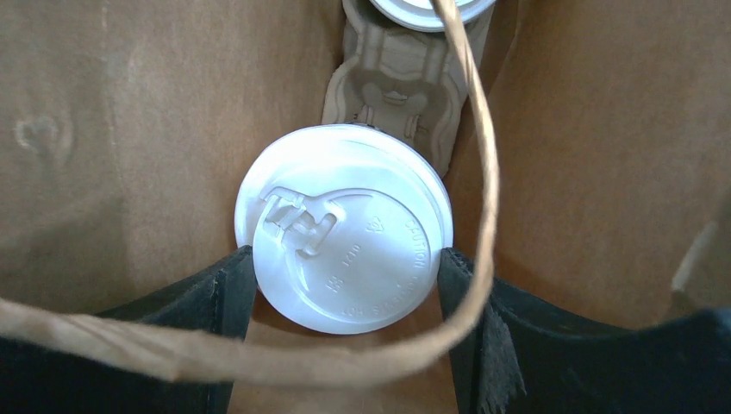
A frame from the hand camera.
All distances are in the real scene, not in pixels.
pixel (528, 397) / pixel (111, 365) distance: 2.9 inches.
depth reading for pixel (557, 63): 6.0 inches.
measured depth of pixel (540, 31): 6.5 inches.
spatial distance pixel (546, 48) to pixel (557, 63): 0.5 inches.
